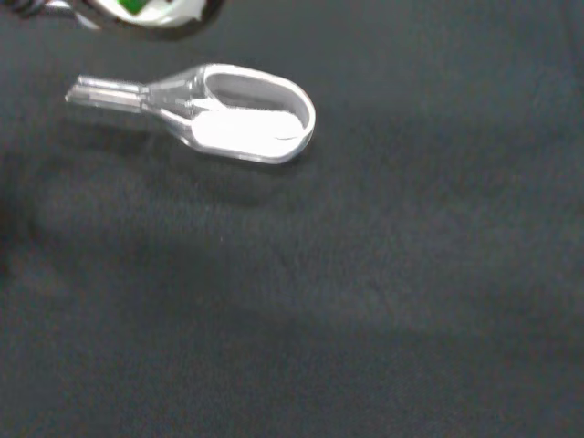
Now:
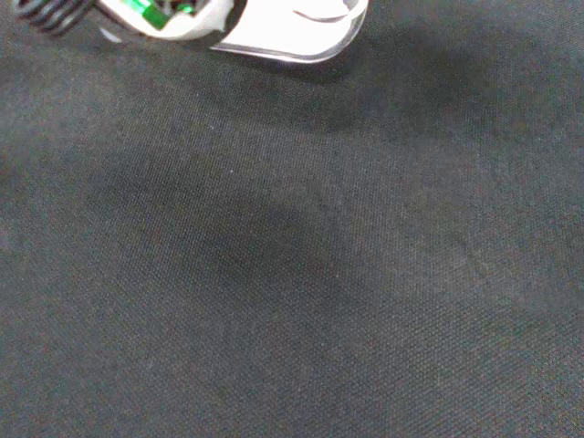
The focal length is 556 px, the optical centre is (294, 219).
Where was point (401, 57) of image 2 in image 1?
[339, 158]
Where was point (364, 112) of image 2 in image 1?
[313, 197]
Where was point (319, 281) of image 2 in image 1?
[282, 314]
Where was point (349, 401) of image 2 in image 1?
[301, 392]
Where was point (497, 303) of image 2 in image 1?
[398, 326]
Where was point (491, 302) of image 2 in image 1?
[394, 326]
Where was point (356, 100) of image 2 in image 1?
[307, 188]
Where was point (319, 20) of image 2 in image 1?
[282, 139]
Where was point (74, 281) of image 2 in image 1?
[116, 317]
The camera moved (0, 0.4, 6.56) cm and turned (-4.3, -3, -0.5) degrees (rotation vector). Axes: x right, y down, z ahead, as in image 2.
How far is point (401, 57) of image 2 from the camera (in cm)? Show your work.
In image 1: (339, 158)
Lens distortion: small
Without the rotation = (339, 158) rotated by (4.3, 3, 0.5) degrees = (370, 115)
Shift in y = 115 - 57 = 58 px
Pixels from centre = 115 - 219 = -104 px
Depth = (focal length · move down - pixels from centre · move ahead) / shift = (556 · 0.4 - (-104) · 6.56) / 58 = (222.4 - (-682.24)) / 58 = 904.64 / 58 = 15.6 cm
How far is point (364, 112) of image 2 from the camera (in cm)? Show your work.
In image 1: (313, 197)
Lens distortion: small
Without the rotation = (313, 197) rotated by (4.3, 3, 0.5) degrees = (343, 155)
Shift in y = 155 - 112 = 43 px
Pixels from centre = 155 - 219 = -64 px
Depth = (focal length · move down - pixels from centre · move ahead) / shift = (556 · 0.4 - (-64) · 6.56) / 43 = (222.4 - (-419.84)) / 43 = 642.24 / 43 = 14.9 cm
